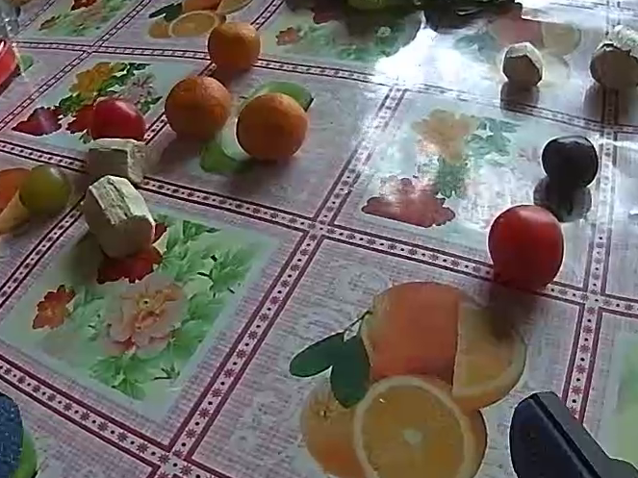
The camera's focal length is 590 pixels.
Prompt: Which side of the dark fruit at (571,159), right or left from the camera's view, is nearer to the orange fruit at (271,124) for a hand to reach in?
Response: left

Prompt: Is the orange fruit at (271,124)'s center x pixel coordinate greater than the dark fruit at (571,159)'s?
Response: no

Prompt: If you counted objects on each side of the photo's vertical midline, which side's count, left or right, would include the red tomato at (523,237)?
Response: right

